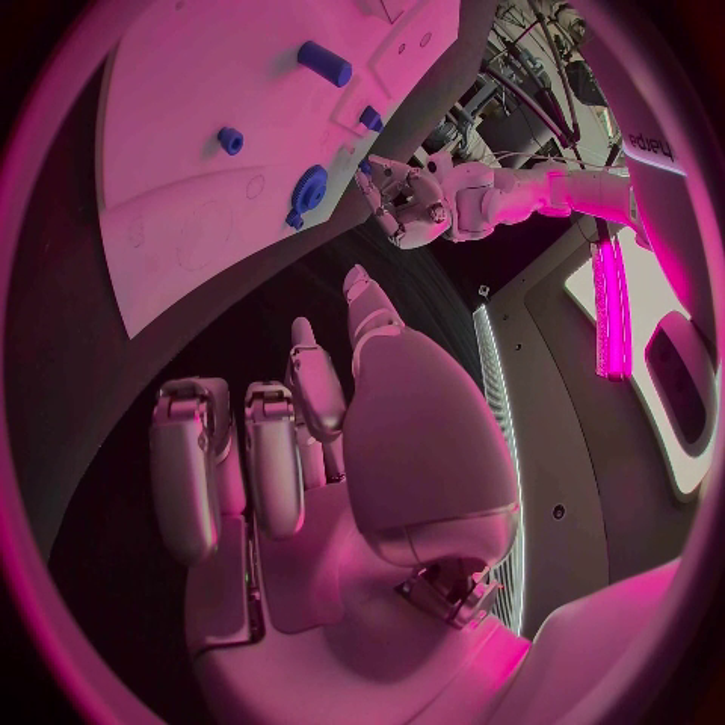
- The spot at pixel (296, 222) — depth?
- The camera is 26.1 cm from the spot at pixel (296, 222).
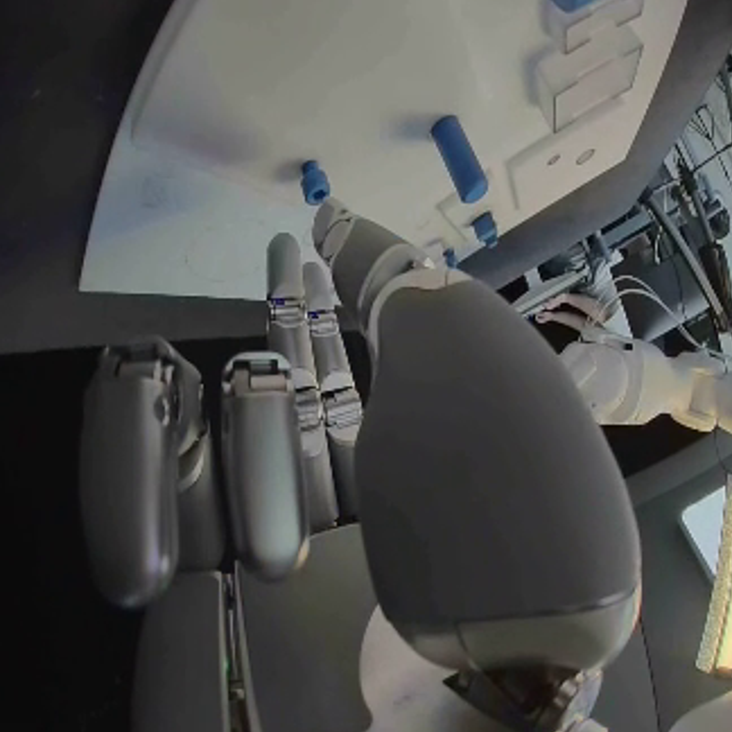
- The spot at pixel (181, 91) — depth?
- The camera is 7.9 cm from the spot at pixel (181, 91).
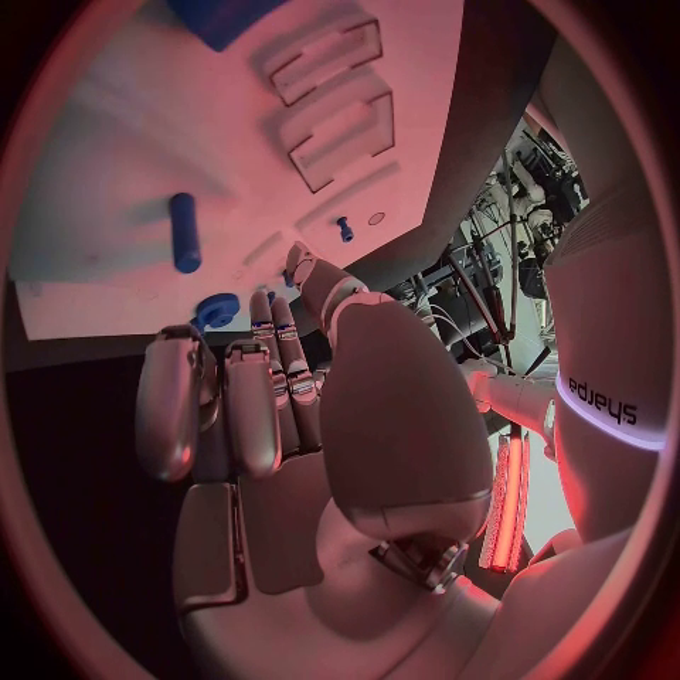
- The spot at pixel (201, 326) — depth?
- The camera is 23.0 cm from the spot at pixel (201, 326).
